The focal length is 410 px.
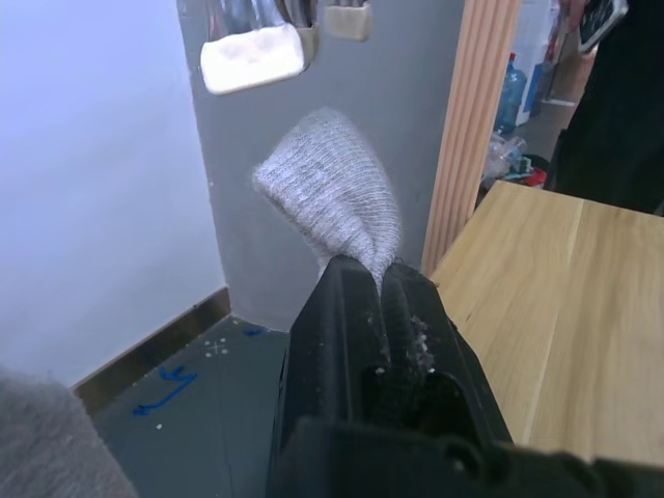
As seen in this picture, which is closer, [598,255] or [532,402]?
[532,402]

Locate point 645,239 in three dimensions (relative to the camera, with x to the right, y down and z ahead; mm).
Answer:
(274, -8, 352)

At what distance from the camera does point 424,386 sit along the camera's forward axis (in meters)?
0.06

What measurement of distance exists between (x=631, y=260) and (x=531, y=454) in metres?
0.36

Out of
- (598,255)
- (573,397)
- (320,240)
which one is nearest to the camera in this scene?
(320,240)

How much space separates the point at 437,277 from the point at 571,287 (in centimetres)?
10.3

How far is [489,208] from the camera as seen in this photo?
43.3 cm

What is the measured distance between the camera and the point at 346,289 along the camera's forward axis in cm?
7.4

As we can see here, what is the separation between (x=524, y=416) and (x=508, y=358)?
44 millimetres

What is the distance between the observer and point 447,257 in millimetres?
371

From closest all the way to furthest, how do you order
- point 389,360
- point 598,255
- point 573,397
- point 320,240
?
point 389,360 → point 320,240 → point 573,397 → point 598,255

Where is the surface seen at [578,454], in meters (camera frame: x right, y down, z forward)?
(0.130, 0.109, 0.213)

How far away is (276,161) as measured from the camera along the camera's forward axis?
0.10 meters

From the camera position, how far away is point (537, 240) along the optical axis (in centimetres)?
37.5

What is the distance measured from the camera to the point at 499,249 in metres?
0.37

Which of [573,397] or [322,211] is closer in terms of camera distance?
[322,211]

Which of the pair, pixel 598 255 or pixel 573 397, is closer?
pixel 573 397

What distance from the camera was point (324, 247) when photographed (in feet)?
0.31

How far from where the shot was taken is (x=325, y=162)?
9.9cm

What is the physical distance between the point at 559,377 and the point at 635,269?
5.42 inches

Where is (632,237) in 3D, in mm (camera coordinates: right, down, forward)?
(265, -10, 357)

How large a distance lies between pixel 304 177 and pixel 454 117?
1.185ft
